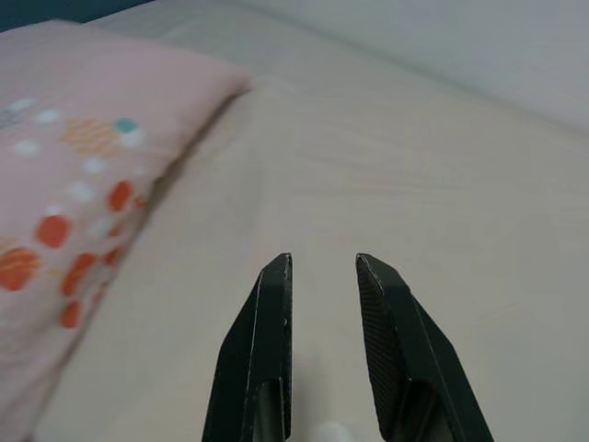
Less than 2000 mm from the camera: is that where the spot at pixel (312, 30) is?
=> yes
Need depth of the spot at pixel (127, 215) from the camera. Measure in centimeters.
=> Depth: 41.1 cm.
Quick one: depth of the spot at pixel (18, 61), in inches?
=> Maybe 17.5 in.
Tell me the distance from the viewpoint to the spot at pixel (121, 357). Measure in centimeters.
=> The depth is 35.6 cm.
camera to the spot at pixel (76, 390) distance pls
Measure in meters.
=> The spot at pixel (76, 390) sits about 0.338 m away.
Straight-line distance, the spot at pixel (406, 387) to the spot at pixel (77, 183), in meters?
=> That's roughly 0.378 m.
